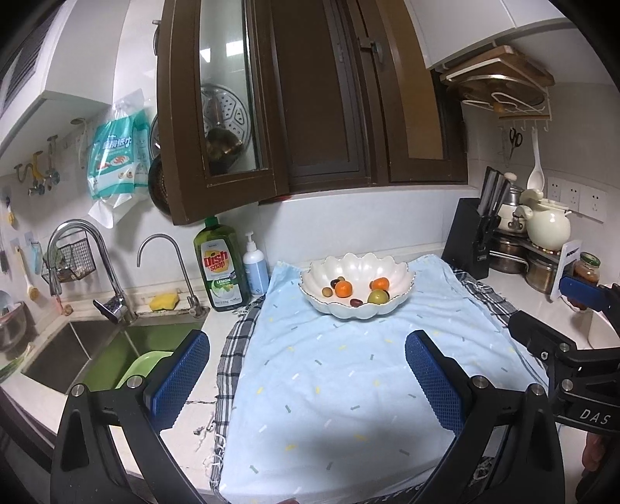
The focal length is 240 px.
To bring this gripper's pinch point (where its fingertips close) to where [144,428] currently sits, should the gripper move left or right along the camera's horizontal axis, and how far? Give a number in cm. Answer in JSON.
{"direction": "left", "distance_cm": 4.7}

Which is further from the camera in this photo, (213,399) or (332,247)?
(332,247)

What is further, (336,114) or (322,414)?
(336,114)

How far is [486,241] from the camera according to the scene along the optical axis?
54.3 centimetres

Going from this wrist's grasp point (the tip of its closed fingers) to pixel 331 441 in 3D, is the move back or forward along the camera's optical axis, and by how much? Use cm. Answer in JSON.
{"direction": "forward", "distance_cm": 12.2}

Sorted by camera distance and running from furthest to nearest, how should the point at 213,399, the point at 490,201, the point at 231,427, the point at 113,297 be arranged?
the point at 113,297
the point at 490,201
the point at 213,399
the point at 231,427

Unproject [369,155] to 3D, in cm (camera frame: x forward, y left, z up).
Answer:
(71.9, -21.0, 36.1)

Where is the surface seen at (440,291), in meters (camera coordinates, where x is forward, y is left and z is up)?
(0.565, -0.357, -0.074)

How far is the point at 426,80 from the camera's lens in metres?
0.591

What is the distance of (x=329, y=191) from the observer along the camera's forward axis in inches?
26.87

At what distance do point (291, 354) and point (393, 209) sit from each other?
1.684 ft

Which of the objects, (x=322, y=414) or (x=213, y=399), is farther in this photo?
(x=213, y=399)

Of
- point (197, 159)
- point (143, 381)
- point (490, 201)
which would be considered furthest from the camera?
point (490, 201)

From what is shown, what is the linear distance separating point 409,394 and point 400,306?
0.254 meters

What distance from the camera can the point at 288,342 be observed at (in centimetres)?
46.7

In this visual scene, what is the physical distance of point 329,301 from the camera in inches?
23.23

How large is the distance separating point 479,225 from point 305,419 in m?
0.612

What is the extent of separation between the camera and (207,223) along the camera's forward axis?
1.829 ft

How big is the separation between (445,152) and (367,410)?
0.851 metres

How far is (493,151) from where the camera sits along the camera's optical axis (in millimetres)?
609

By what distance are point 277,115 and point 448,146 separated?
0.611 m

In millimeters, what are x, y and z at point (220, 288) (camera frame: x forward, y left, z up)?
(585, 224, -63)

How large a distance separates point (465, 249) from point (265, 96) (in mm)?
702

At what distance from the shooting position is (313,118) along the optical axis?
69.7cm

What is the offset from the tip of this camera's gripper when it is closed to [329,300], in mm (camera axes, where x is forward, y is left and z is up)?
(464, -56, -58)

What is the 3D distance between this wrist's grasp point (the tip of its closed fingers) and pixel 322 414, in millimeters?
251

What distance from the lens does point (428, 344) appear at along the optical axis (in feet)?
0.305
